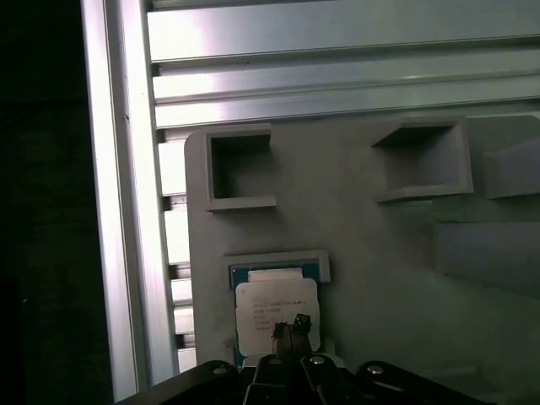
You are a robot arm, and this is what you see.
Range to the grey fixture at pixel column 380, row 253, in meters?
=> 0.193 meters
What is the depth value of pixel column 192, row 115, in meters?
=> 0.198 meters
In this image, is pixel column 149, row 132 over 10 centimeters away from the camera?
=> yep
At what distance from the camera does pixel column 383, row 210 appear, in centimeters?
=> 19.4 centimeters
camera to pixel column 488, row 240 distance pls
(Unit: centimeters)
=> 15.2 centimeters
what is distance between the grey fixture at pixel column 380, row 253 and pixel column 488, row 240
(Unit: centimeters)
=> 5.6 centimeters
